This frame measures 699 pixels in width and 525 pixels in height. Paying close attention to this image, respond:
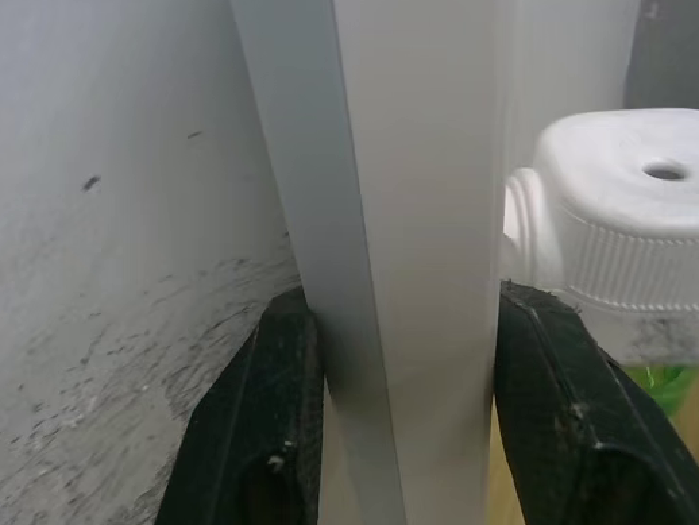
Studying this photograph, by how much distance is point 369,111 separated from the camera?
0.062 meters

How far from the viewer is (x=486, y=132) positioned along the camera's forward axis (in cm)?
6.2

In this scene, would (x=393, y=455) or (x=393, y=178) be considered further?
(x=393, y=455)

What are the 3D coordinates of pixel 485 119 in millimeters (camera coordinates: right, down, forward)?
(16, -17, 62)

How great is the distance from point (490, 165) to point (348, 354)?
1.43 inches

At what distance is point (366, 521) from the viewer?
113mm

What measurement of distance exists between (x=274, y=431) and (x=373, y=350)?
2.3 centimetres

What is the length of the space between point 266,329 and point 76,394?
46 millimetres

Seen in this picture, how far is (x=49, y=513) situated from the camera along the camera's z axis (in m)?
0.100

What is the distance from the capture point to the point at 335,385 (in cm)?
8.8

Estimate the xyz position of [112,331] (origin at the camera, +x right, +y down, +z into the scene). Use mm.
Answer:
(-45, 13, 101)

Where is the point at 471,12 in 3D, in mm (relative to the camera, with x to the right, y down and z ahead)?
(13, -27, 56)

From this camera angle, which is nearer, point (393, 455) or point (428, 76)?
point (428, 76)

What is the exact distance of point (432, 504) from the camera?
0.103 metres

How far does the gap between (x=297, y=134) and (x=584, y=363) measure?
1.81 inches

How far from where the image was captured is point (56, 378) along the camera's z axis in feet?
0.310

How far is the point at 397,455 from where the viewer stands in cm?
9.4

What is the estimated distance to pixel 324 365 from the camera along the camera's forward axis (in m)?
0.086

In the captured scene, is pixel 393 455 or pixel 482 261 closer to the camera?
pixel 482 261

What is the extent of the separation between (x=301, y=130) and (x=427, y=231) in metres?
0.020
